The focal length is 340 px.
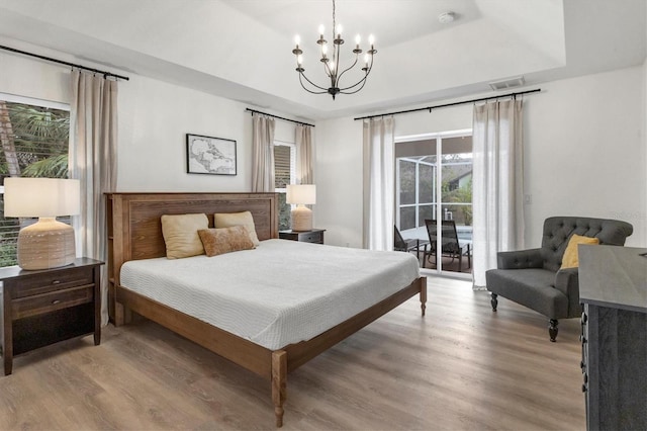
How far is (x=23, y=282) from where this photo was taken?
2.46 meters

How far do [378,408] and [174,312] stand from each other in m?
1.58

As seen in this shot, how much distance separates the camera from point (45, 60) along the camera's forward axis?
9.93ft

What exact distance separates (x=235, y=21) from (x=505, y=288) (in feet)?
13.1

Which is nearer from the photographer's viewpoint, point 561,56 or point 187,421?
point 187,421

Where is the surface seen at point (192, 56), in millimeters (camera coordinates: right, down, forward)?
(-1365, -1660, 3508)

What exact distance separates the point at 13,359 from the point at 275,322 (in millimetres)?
2284

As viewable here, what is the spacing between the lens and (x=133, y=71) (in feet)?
11.8

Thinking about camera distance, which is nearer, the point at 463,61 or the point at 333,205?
the point at 463,61

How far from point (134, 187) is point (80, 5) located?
170 centimetres

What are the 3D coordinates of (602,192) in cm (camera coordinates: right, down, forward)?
(316, -26, 381)

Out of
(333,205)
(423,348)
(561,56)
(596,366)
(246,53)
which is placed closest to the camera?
(596,366)

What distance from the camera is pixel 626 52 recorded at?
3186 millimetres

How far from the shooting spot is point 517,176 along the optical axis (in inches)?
166

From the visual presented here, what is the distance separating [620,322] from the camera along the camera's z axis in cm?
106

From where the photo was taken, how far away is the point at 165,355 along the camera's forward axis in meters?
2.67

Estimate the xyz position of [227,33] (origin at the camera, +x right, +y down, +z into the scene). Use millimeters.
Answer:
(-1048, -1991, 3691)

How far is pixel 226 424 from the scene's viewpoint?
186 cm

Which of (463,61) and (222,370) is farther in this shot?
(463,61)

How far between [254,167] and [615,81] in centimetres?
442

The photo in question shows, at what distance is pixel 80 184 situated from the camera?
3143 mm

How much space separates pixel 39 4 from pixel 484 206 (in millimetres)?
4925

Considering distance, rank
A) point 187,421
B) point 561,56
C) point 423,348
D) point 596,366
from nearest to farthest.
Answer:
point 596,366
point 187,421
point 423,348
point 561,56
